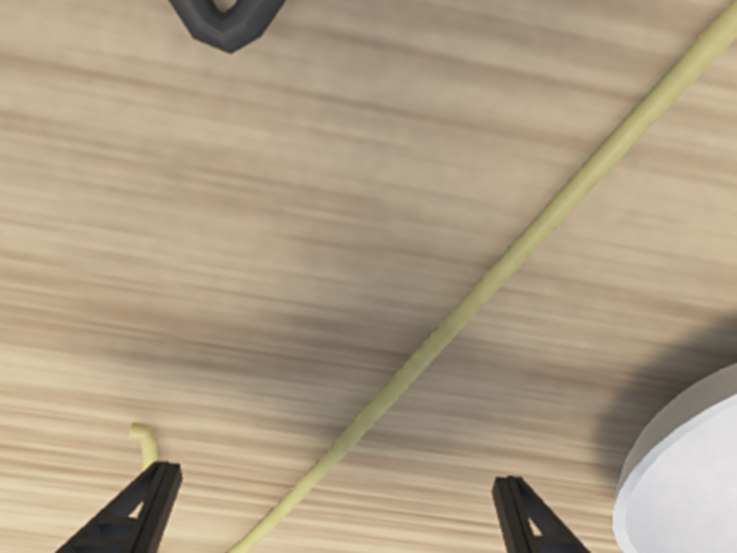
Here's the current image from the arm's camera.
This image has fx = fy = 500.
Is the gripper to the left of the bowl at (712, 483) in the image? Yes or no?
Yes
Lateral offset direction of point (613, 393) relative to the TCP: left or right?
Right
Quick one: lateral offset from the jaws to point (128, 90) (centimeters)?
Left: 4.0 cm
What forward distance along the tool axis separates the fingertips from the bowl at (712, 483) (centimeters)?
3.1 cm
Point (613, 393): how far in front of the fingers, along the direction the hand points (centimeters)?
3.3 cm
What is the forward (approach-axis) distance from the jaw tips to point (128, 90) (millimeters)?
29 mm
